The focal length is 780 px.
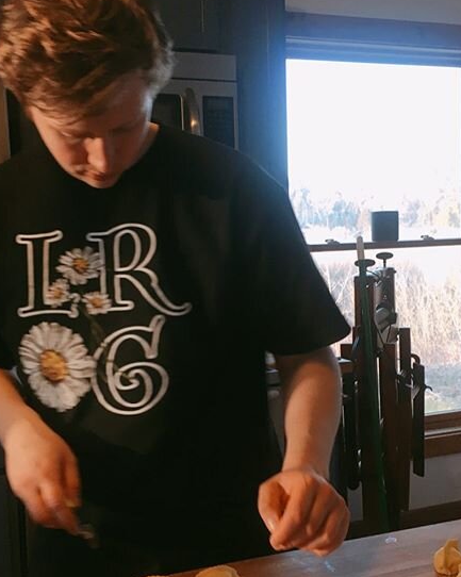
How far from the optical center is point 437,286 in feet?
9.77

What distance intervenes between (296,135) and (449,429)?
1.25m

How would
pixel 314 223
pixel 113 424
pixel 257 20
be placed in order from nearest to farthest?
pixel 113 424
pixel 257 20
pixel 314 223

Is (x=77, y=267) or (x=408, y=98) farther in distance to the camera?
(x=408, y=98)

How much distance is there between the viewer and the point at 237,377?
3.22 feet

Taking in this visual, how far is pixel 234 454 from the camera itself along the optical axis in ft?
3.22

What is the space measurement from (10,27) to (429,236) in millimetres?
2334

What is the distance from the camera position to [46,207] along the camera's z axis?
947mm

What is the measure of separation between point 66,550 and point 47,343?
0.88 ft

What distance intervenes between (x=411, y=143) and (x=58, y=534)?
7.55ft

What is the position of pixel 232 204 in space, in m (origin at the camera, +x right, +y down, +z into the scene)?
(0.00, -0.10, 0.95)

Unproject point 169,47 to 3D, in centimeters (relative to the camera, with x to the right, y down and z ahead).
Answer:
(-7, -27, 89)

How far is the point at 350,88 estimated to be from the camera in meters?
2.82

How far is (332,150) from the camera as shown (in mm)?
2807

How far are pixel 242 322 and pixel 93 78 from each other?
0.34 meters

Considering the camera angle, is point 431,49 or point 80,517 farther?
point 431,49

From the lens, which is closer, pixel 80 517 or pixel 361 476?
pixel 80 517

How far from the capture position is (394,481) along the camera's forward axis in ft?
7.48

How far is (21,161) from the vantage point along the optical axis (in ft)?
3.23

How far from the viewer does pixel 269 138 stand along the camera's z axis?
7.10 ft

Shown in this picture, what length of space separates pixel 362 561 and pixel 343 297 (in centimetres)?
193

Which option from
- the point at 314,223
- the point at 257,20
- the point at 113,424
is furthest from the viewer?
the point at 314,223

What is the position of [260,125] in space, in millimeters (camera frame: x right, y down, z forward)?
(82, -444, 2152)
